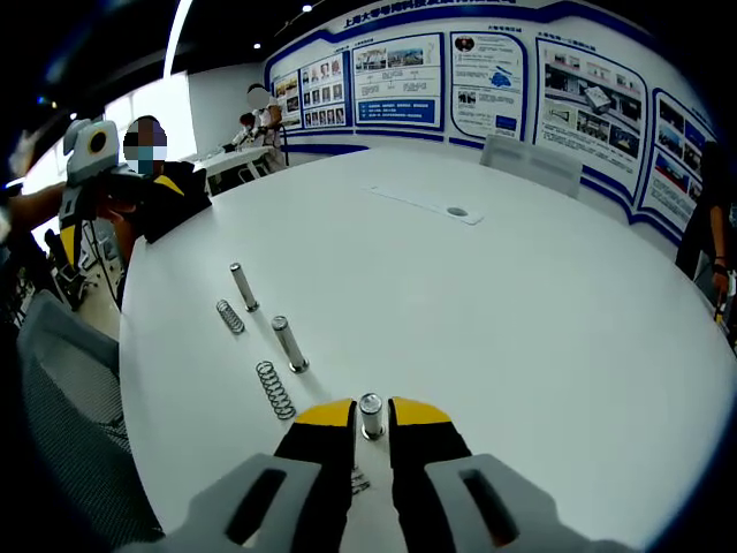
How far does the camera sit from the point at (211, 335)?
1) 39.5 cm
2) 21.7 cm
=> 2
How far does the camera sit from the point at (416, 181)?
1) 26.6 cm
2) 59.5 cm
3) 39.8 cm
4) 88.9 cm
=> 2
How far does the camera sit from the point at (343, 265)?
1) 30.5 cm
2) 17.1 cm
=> 1
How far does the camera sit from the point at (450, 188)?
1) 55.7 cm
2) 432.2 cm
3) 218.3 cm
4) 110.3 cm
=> 1
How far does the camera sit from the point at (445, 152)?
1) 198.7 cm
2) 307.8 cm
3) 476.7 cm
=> 1
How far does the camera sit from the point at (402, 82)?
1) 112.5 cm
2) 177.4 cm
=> 2
